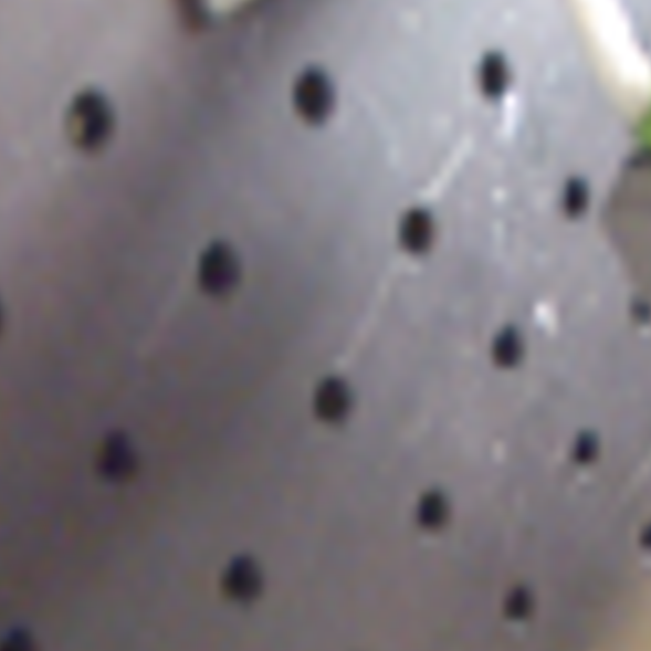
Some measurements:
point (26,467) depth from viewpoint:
144 mm.
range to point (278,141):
160 mm.
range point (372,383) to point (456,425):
18 mm.
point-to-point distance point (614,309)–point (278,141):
73 mm.
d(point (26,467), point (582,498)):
102 mm.
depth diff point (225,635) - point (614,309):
-36 mm.
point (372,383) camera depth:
171 mm.
